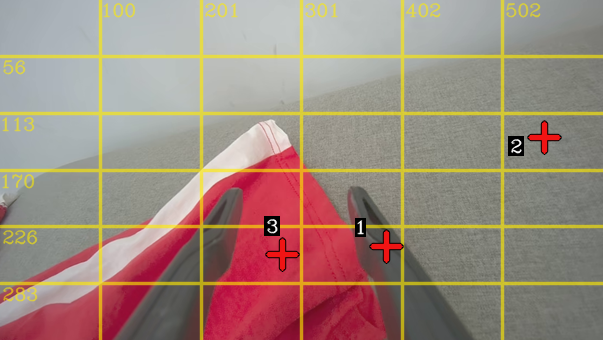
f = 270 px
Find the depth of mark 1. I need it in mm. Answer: 80mm.
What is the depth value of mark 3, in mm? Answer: 166mm.
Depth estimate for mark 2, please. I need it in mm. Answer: 162mm.
